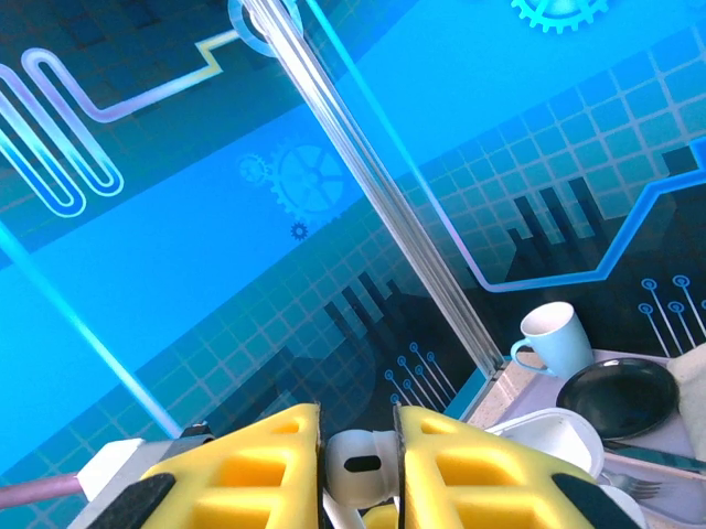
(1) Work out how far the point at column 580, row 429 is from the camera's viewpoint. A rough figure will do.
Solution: It's about 11 cm away.
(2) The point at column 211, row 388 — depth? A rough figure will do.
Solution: Roughly 61 cm from the viewpoint.
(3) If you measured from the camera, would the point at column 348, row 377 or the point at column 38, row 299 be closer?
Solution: The point at column 38, row 299 sits closer.
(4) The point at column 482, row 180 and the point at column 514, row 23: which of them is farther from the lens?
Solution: Probably the point at column 482, row 180.
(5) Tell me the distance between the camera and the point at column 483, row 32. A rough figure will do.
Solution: Estimated at 53 cm.
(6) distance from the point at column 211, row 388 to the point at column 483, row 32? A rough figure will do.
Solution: approx 59 cm
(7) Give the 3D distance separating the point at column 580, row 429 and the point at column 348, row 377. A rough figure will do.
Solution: 63 cm
